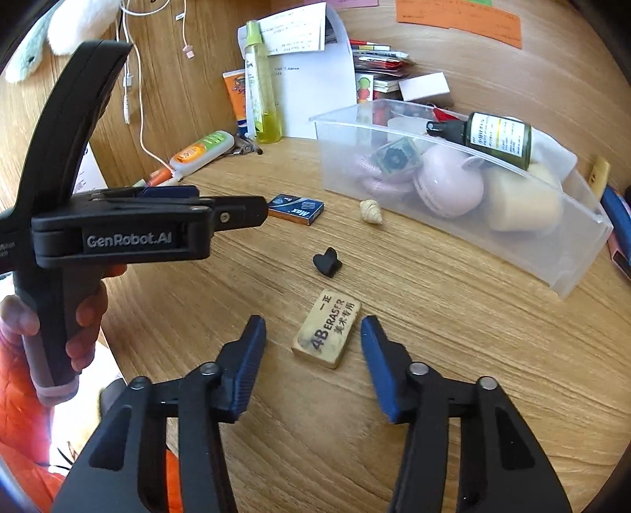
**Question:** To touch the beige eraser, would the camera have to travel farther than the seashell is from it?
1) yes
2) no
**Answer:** 2

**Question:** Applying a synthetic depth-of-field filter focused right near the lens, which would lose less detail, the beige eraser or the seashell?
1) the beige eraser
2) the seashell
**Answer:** 1

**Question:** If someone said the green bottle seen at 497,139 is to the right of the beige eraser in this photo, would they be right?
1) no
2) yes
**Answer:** 2

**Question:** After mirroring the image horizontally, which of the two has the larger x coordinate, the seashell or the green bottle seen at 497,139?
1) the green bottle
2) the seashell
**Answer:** 2

